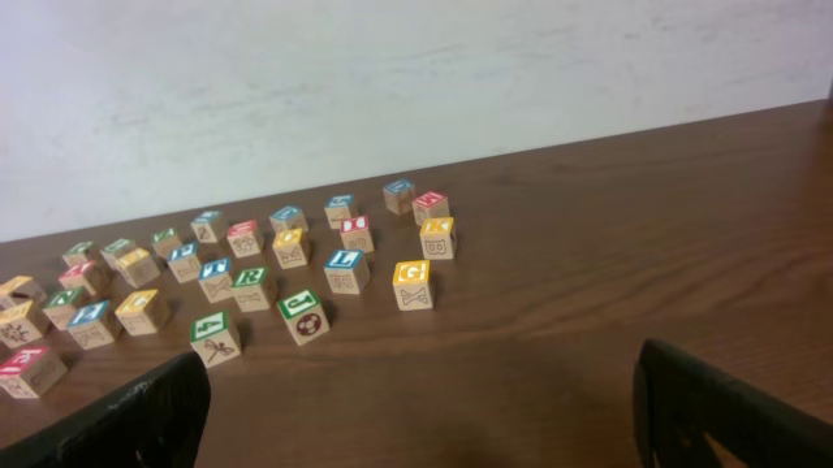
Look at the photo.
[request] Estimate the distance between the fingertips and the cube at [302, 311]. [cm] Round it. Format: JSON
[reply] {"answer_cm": 26}
